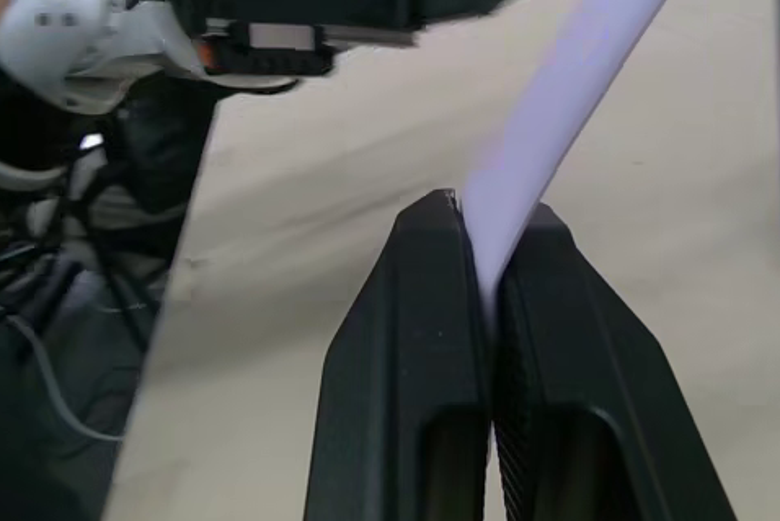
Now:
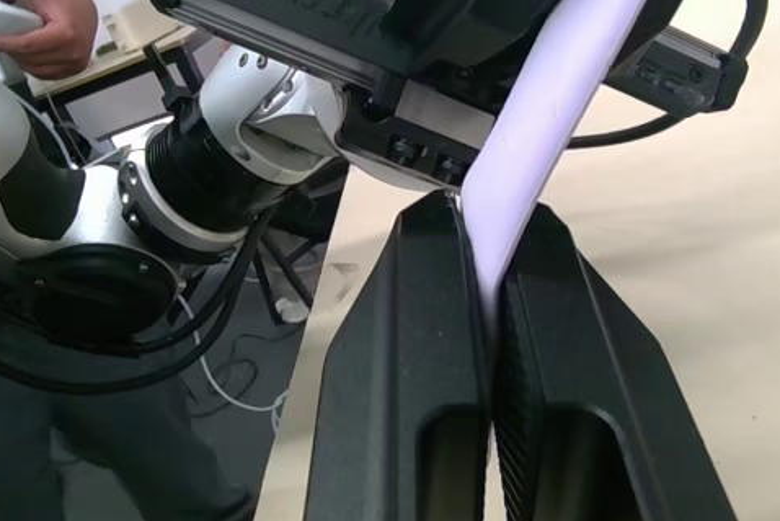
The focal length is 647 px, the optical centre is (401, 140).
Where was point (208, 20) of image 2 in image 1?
moved
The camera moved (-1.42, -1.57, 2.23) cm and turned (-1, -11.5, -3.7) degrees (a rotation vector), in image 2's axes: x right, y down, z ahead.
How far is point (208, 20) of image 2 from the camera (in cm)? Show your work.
In image 1: it moved, so can't triangulate
Depth ≈ 12.1 cm
